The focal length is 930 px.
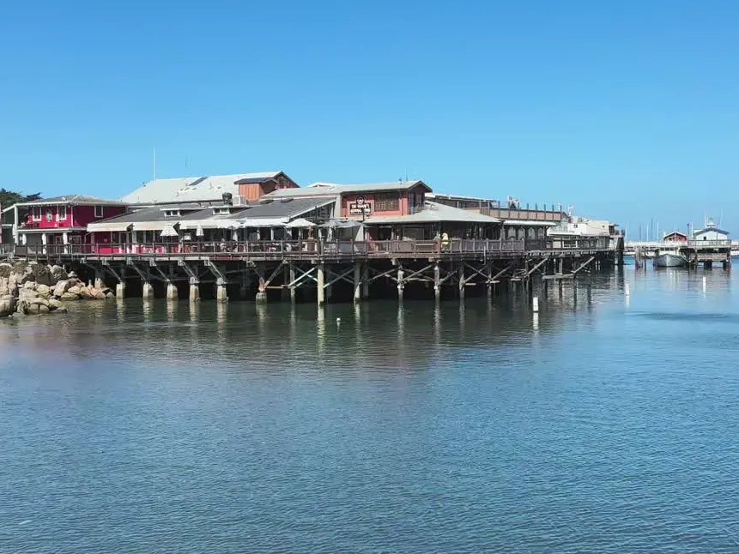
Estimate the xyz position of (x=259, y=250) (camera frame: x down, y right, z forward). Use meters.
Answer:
(-1.93, -8.07, 68.47)

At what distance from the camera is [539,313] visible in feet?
208

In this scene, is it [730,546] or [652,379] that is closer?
[730,546]

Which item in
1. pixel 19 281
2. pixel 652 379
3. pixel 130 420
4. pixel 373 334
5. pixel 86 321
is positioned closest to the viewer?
pixel 130 420

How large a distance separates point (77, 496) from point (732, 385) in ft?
80.0

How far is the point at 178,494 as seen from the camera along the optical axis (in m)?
22.6

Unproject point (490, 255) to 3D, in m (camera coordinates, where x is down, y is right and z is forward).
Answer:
(-1.63, 9.05, 68.82)

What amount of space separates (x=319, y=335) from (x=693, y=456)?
27680mm

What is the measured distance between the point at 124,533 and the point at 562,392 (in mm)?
18582

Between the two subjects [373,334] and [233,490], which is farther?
[373,334]

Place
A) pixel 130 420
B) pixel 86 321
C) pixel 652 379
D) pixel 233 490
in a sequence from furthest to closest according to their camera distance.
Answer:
pixel 86 321 > pixel 652 379 > pixel 130 420 > pixel 233 490

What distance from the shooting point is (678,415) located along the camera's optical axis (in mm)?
29894

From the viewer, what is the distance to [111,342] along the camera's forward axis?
4882 centimetres

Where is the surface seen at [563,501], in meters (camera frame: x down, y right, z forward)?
(5.31, 4.59, 21.76)

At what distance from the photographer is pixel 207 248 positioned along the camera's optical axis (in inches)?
2820

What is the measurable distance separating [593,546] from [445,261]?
160 ft

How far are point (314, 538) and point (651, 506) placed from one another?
25.8ft

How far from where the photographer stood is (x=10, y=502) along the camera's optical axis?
72.7 feet

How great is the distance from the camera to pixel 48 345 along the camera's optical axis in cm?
4790

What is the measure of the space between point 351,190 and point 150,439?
47937 mm

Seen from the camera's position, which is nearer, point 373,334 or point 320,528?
point 320,528

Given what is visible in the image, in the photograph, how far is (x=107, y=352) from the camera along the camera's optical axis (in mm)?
45066

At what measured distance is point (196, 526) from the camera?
20.5m
